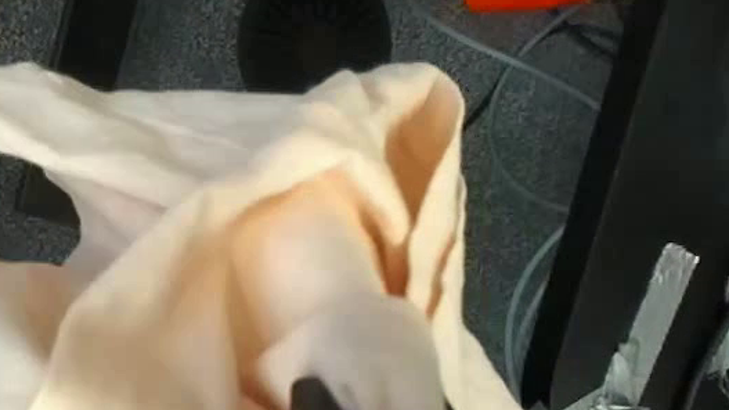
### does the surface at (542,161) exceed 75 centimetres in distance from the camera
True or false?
True.

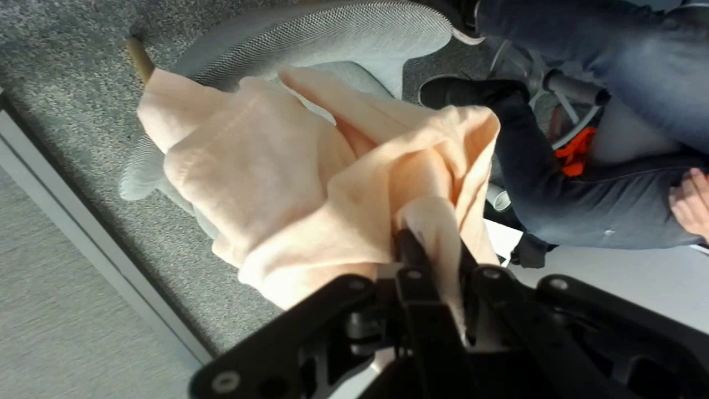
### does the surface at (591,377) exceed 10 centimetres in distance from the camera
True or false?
False.

